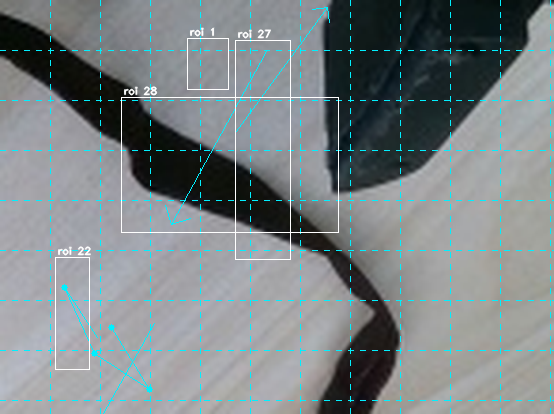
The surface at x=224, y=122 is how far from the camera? 15.6 centimetres
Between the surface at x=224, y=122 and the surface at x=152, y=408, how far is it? 7.0 centimetres
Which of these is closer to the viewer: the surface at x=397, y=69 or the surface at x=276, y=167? The surface at x=397, y=69
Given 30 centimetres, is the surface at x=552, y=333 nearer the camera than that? Yes
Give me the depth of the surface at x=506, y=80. 16.4 centimetres
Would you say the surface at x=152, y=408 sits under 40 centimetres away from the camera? Yes
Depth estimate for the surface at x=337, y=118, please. 9.7 centimetres
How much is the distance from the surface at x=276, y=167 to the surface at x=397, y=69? 8.4 centimetres
